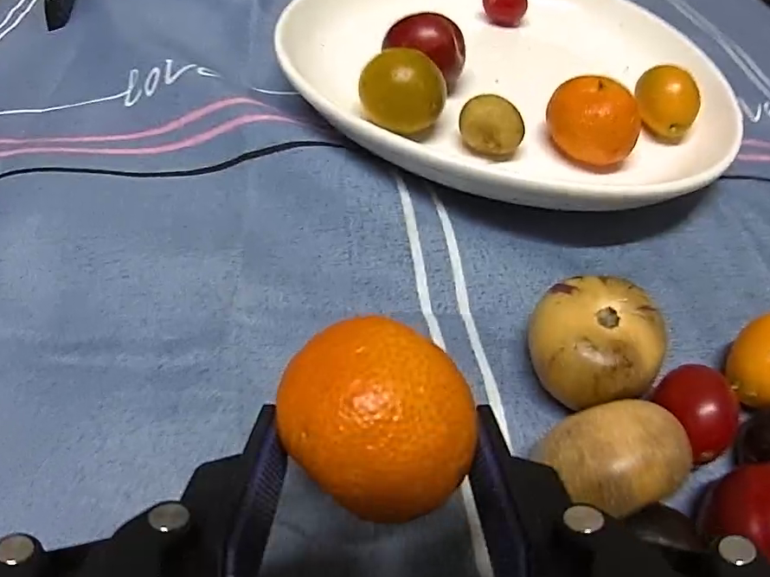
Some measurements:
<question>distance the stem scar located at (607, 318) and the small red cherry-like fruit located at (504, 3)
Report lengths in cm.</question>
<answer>About 24.5 cm</answer>
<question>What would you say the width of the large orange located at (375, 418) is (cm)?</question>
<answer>About 4.2 cm</answer>
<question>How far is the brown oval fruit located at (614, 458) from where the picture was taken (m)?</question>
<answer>About 0.111 m</answer>
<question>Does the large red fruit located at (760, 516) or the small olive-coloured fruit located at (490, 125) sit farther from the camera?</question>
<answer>The small olive-coloured fruit</answer>
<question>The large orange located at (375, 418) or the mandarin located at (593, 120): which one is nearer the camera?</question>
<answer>The large orange</answer>
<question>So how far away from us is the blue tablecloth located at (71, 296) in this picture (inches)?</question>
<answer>About 7.0 in</answer>
